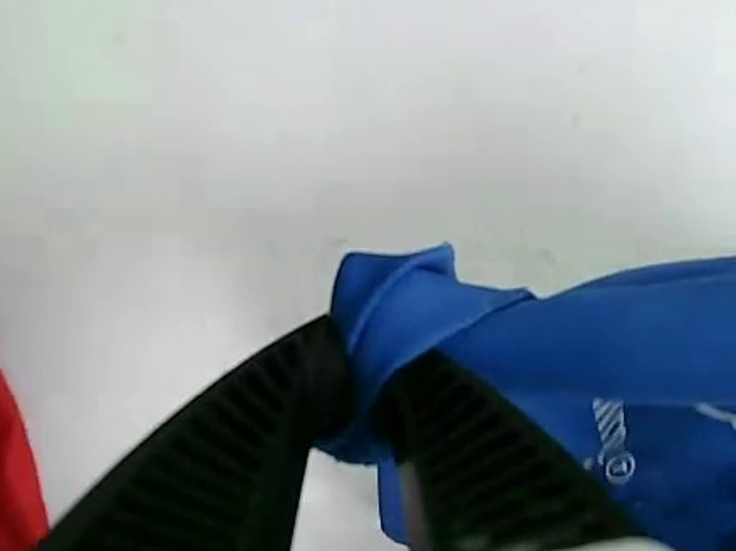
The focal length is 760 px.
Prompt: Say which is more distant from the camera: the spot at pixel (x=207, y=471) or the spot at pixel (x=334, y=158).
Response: the spot at pixel (x=334, y=158)

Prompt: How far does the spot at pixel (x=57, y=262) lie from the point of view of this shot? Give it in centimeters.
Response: about 38.7 cm

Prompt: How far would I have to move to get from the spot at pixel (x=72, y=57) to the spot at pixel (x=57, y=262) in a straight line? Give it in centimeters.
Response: about 11.8 cm

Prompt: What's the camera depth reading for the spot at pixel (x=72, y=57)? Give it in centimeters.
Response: about 42.0 cm

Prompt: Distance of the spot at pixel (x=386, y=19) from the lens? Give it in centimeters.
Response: about 40.7 cm

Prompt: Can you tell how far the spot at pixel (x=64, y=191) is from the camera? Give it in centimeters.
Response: about 39.7 cm

